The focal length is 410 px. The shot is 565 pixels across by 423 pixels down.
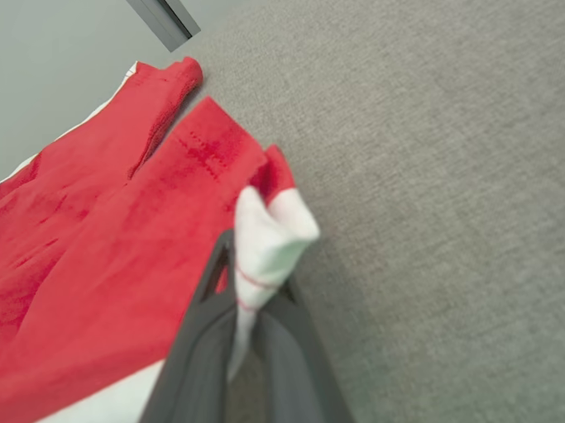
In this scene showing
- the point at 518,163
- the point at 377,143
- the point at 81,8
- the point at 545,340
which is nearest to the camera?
the point at 545,340

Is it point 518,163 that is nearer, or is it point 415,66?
point 518,163

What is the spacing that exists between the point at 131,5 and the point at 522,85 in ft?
2.029

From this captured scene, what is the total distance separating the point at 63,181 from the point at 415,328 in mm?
220

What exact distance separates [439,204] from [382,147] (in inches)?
1.32

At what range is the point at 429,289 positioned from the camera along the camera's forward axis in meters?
0.113

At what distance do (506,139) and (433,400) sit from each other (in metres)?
0.081

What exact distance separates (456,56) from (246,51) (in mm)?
138

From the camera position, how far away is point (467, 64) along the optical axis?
0.153m

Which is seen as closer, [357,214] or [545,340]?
[545,340]

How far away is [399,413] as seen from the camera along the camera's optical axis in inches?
3.91

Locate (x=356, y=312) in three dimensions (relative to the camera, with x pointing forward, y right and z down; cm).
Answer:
(11.9, 2.2, 3.0)

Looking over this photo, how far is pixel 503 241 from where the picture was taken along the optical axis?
0.111 metres

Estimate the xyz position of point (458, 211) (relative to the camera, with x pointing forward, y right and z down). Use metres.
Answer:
(0.122, 0.052, 0.000)

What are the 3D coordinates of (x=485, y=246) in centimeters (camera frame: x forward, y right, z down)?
(11.2, 5.5, 0.9)

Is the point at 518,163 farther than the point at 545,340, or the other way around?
the point at 518,163

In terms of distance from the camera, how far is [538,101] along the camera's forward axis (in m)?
0.130

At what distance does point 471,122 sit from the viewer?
0.137 meters

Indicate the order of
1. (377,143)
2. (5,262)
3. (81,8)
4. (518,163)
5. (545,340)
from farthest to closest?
(81,8) > (5,262) > (377,143) > (518,163) > (545,340)

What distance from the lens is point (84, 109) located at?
687mm

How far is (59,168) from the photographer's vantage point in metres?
0.248

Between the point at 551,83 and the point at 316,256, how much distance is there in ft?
0.301

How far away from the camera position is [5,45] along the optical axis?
0.597 m
